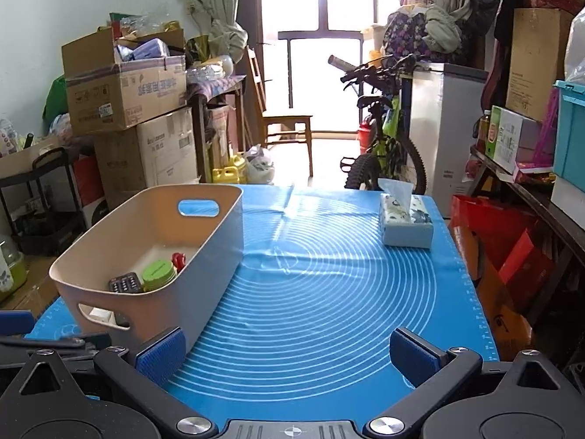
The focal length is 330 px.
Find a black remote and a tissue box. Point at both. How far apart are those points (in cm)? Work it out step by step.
Black remote: pixel (125, 283), depth ≈ 43.8 cm
Tissue box: pixel (406, 222), depth ≈ 54.8 cm
Offset in the image plane ≈ 45.8 cm
Depth offset = 54.8 − 43.8 = 11.0 cm
Straight-line distance = √(offset in the image plane² + depth offset²) = √(45.8² + 11.0²) = 47.1 cm
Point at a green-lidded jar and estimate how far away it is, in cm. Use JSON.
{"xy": [159, 273], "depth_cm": 41.3}
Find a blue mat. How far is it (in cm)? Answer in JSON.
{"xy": [329, 299], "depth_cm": 46.1}
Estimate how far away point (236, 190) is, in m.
0.524
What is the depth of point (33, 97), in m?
1.029
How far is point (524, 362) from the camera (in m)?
0.072
